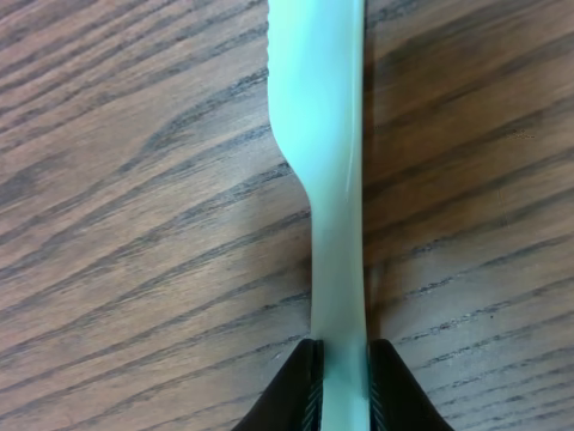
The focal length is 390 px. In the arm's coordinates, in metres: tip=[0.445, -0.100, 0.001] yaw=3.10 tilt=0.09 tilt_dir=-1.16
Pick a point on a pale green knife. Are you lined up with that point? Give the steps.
Pale green knife: at (322, 180)
Going straight down, the gripper lands at: (340, 348)
Error right in the picture ≈ -0.005 m
Error up in the picture ≈ 0.043 m
Picture right, in the arm's axes = (cos(yaw), sin(yaw)) = (cos(3.10), sin(3.10)) = (-0.999, 0.042)
Picture up, in the arm's axes = (-sin(yaw), cos(yaw)) = (-0.042, -0.999)
Move = error right × picture right + error up × picture up = -0.005 × (-0.999, 0.042) + 0.043 × (-0.042, -0.999) = (0.003, -0.043) m
Goal = tip + move = (0.445, -0.100) + (0.003, -0.043) = (0.448, -0.143) m
Distance to move = √(0.003² + (-0.043)²) = 0.043 m
Lined up (within 0.02 m)? 0.043 ≥ 0.02, so no
